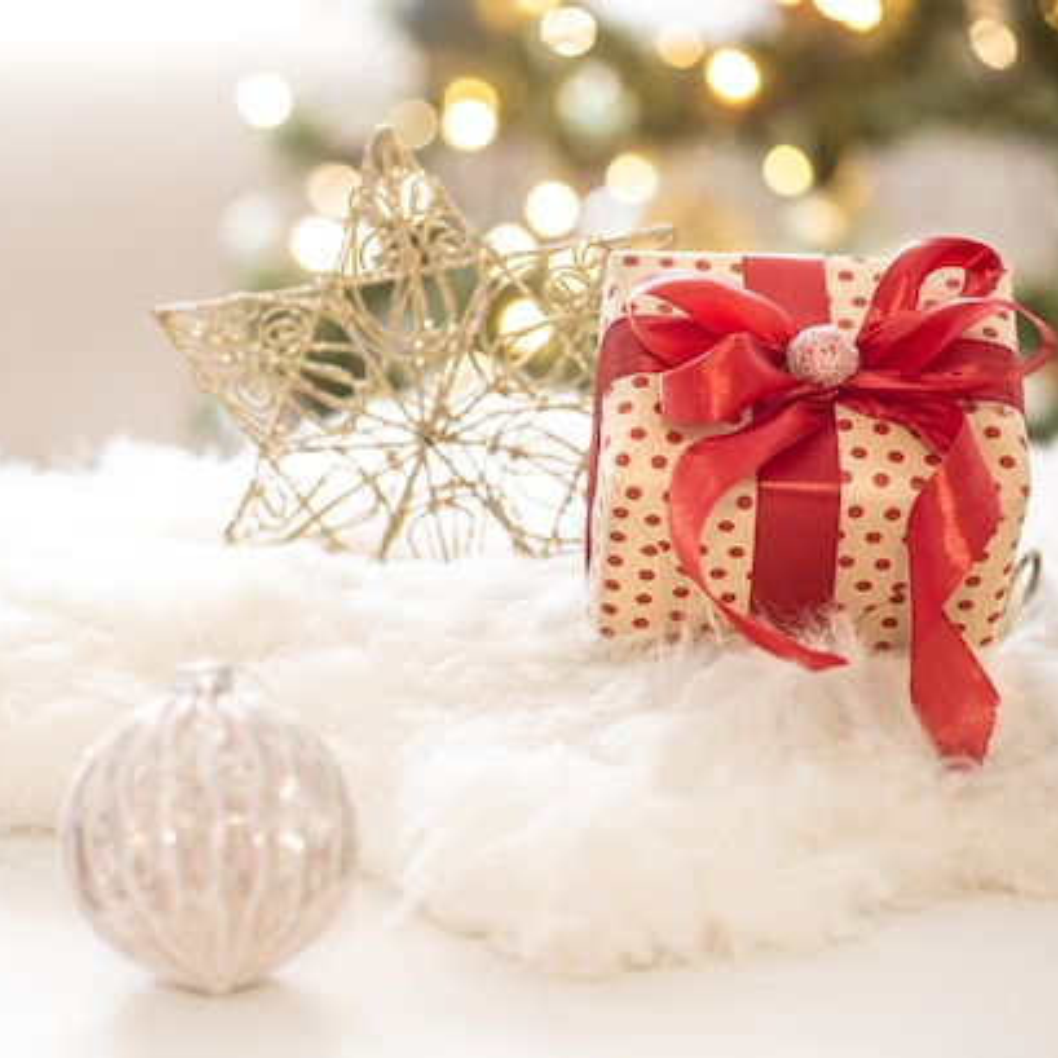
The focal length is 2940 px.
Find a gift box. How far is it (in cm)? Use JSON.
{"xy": [813, 461], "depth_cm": 75.8}
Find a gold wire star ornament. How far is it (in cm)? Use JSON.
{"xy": [410, 381], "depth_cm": 92.0}
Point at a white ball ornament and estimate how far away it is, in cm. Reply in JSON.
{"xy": [210, 834], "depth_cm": 61.8}
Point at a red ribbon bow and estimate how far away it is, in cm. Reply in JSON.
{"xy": [803, 415], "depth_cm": 76.0}
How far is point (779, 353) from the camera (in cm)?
76.8
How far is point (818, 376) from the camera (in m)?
0.757
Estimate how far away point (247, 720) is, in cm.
63.4
